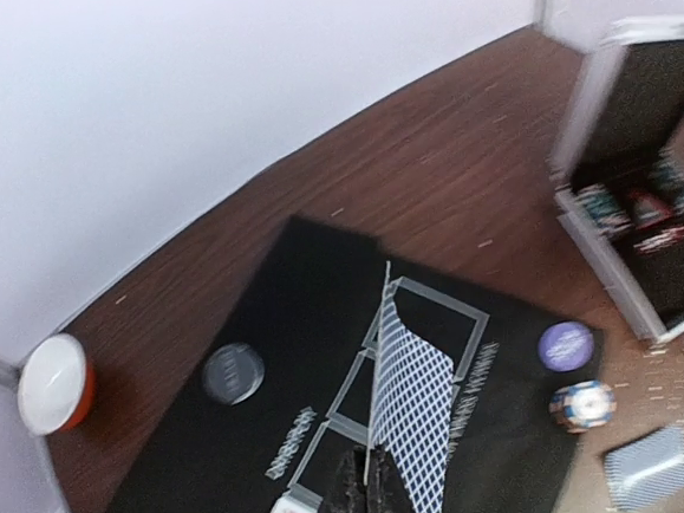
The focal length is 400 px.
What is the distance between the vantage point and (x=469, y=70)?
569mm

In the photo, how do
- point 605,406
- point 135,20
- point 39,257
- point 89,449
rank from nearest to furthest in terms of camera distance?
point 605,406
point 135,20
point 89,449
point 39,257

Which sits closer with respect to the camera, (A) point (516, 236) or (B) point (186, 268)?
(A) point (516, 236)

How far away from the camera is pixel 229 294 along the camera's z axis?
17.44 inches

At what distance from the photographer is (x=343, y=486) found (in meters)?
0.072

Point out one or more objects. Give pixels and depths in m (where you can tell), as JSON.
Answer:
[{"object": "orange-and-white bowl", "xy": [54, 382], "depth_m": 0.406}, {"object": "card", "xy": [414, 400]}]

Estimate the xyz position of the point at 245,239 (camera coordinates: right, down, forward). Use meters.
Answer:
(-0.119, -0.021, 0.480)

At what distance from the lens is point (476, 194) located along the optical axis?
1.449 feet

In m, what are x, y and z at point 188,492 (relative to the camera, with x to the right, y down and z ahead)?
(-0.152, 0.227, 0.321)

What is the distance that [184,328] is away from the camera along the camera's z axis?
1.422 feet

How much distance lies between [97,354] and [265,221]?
0.285 m

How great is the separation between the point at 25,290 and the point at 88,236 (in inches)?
4.97

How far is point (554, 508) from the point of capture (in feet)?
0.842

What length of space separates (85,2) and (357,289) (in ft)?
1.332

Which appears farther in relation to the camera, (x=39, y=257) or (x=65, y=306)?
(x=65, y=306)

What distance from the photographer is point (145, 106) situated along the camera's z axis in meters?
0.394

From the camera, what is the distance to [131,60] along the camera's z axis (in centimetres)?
35.0

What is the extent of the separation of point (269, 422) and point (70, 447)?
289 mm
